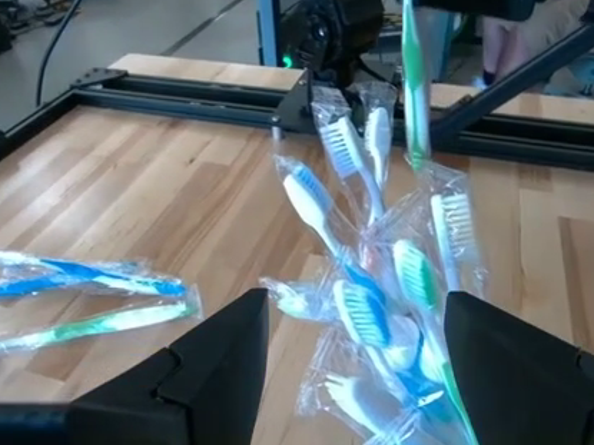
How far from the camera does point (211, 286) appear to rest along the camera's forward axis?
0.402m

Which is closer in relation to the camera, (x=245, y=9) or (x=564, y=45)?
(x=564, y=45)

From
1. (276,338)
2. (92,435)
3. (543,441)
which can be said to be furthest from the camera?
(276,338)

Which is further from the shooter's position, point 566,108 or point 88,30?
point 88,30

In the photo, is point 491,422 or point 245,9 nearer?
point 491,422

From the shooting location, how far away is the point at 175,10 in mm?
3567

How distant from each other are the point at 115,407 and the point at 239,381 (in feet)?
0.088

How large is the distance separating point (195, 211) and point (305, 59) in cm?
21.0

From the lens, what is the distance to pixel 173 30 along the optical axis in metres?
3.242

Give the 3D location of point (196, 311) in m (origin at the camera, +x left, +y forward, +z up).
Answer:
(0.082, 0.380, -0.073)

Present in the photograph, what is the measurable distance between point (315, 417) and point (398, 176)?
0.948 ft

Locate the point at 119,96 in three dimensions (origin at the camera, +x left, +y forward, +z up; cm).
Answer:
(24.5, 65.3, 17.4)

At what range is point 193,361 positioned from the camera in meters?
0.070

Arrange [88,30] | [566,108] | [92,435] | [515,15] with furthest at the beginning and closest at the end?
1. [88,30]
2. [566,108]
3. [515,15]
4. [92,435]

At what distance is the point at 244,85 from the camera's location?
687mm

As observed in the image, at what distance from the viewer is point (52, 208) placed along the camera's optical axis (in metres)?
0.496

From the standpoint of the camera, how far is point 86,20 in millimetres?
3506

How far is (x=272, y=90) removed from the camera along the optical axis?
0.640 metres

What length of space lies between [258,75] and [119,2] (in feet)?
12.253

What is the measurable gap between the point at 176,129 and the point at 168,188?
0.420 feet

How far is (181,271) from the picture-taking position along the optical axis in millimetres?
418

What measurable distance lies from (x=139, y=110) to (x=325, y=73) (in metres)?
0.277

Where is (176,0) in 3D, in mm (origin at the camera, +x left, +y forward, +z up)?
(955, 3757, 1764)
